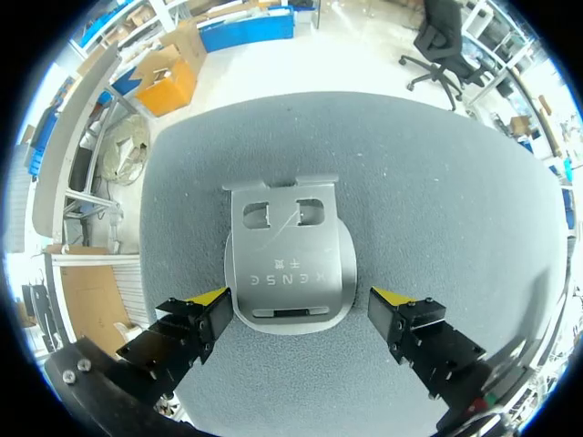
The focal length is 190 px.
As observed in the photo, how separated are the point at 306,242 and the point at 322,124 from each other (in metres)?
0.094

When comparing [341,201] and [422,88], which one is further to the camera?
[422,88]

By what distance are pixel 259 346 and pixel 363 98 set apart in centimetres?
21.9

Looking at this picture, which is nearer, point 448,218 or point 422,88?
point 448,218

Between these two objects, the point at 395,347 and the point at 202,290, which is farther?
the point at 202,290

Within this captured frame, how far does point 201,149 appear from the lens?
132mm

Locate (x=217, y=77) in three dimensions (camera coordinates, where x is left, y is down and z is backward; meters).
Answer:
(0.610, -1.087, -1.001)

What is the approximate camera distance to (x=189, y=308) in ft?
0.232

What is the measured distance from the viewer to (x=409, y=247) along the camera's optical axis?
12.4cm

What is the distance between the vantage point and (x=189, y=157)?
0.429 feet

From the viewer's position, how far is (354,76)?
38.66 inches

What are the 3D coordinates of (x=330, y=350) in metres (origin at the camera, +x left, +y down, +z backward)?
(-0.022, 0.089, -0.115)

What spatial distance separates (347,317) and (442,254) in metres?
0.091

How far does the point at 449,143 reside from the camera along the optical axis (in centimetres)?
13.4

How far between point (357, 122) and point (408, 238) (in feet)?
0.324

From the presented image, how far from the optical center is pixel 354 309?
119 millimetres

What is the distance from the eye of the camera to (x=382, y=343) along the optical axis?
11.5 cm

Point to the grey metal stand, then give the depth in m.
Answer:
(291, 264), 0.102 m
